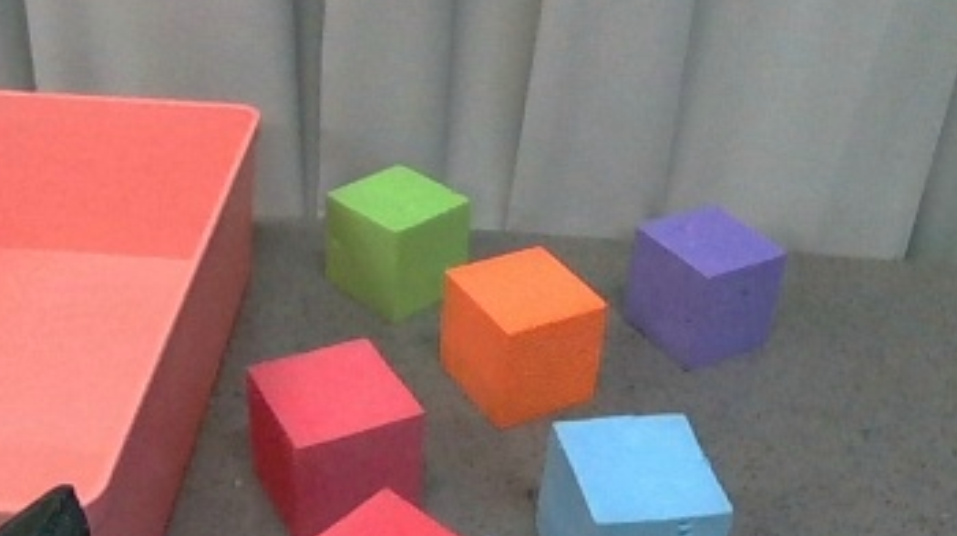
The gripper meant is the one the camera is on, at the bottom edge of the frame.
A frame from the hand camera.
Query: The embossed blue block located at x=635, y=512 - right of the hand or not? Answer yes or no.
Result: Yes.
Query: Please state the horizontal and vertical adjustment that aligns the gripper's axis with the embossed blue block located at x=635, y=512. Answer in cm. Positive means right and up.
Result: 6.8, -20.5
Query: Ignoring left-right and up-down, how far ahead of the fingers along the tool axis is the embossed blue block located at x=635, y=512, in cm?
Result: 25.2
